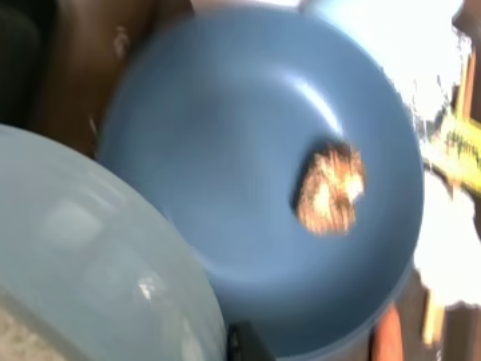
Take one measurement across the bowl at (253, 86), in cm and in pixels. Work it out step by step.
Real size ≈ 20.3 cm
Edge pixels: (171, 30), (389, 303)
Size in pixels = √((389 − 171)² + (303 − 30)²) = 349 px
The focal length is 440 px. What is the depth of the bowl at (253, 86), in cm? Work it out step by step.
Depth = focal length × real size ÷ size in pixels = 440 × 20.3 ÷ 349 = 25.6 cm
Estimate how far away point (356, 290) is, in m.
0.272
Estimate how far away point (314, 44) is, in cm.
26.8
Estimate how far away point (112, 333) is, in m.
0.062
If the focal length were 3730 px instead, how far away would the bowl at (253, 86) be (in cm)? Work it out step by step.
Depth = focal length × real size ÷ size in pixels = 3730 × 20.3 ÷ 349 = 217.0 cm
